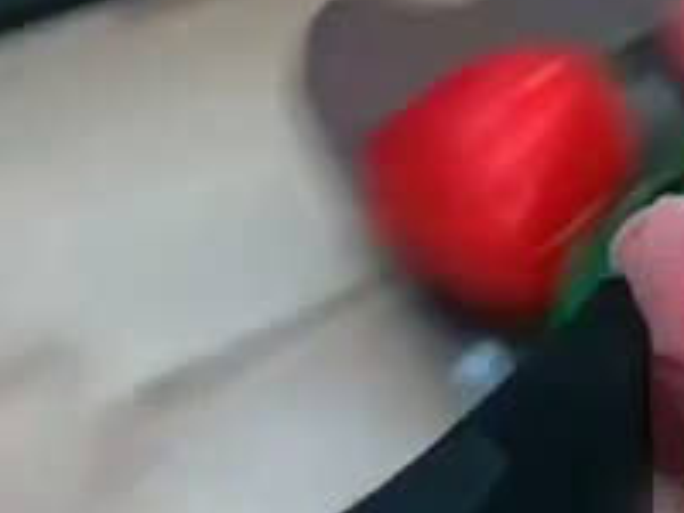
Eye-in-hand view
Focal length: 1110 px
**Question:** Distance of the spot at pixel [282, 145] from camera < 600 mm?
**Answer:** yep

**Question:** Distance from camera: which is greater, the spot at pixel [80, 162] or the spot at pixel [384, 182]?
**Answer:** spot at pixel [80, 162]

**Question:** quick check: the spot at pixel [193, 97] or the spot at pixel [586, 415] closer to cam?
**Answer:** spot at pixel [586, 415]

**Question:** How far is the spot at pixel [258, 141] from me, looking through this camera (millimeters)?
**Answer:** 295

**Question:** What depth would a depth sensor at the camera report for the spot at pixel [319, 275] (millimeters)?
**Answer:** 285

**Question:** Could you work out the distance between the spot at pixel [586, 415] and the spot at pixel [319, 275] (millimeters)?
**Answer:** 211

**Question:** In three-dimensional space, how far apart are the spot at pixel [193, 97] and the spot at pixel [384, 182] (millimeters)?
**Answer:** 88

